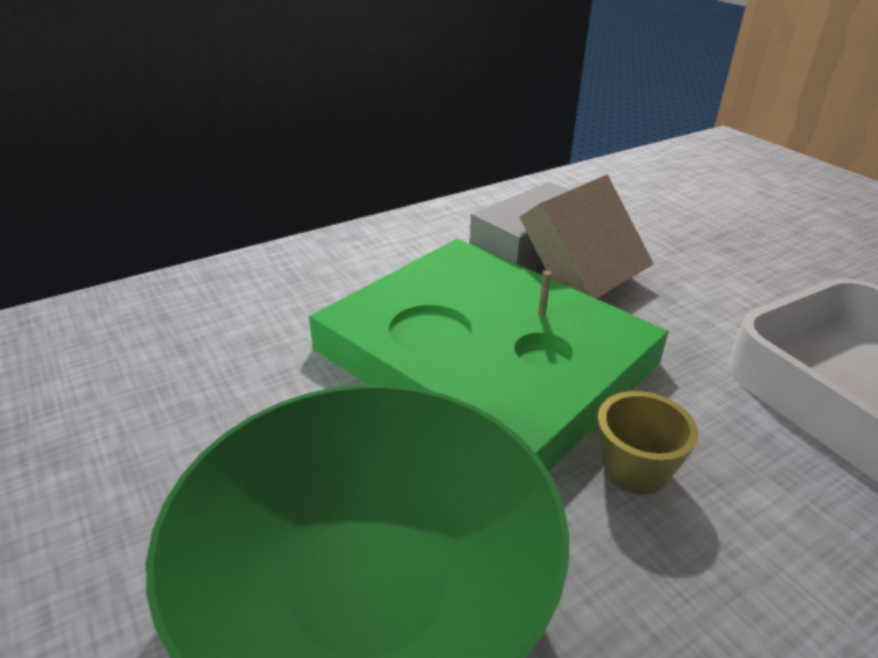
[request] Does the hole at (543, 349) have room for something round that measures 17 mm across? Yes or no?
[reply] Yes.
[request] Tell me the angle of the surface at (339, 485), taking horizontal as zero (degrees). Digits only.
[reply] 34
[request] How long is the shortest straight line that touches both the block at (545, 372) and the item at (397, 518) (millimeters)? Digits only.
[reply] 19
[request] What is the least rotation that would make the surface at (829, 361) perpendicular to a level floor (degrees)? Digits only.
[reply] 90
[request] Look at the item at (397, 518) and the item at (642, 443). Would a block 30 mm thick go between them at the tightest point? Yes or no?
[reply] Yes.
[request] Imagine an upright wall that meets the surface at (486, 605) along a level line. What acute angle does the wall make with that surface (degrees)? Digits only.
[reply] 54
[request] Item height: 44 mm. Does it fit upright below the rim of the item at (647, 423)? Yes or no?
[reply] No.
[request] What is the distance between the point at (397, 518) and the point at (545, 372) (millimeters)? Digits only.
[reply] 125
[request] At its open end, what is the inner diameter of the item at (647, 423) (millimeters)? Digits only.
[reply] 43
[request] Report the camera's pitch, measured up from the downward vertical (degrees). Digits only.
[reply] 54
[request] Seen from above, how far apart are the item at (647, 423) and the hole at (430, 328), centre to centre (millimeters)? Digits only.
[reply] 150
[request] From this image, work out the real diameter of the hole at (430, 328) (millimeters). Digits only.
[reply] 54
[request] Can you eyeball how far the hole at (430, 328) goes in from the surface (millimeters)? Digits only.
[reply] 5
